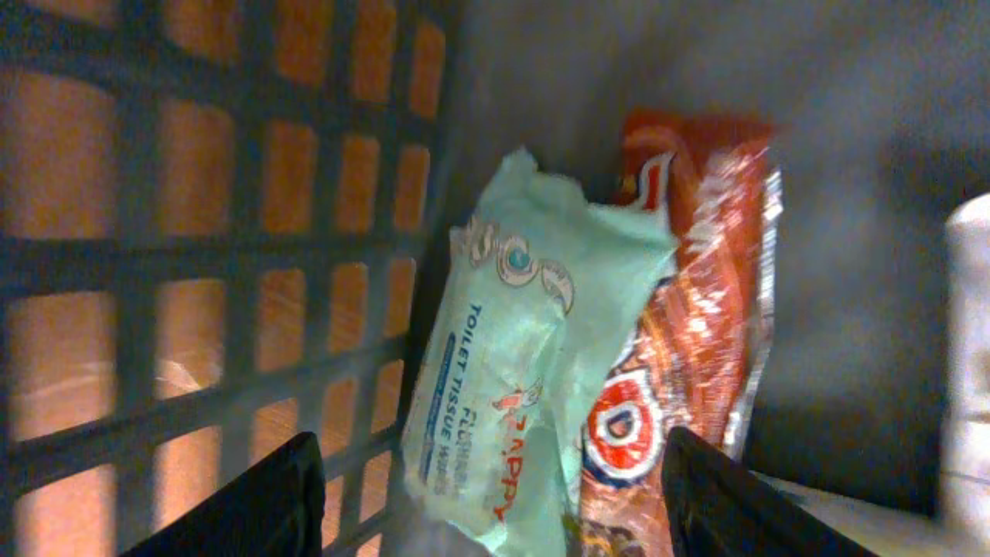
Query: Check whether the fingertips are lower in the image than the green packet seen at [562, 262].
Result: Yes.
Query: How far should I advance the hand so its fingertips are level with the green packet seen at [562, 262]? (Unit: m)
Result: 0.058 m from the fingertips.
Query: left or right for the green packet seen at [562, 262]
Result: Pretty sure it's right.
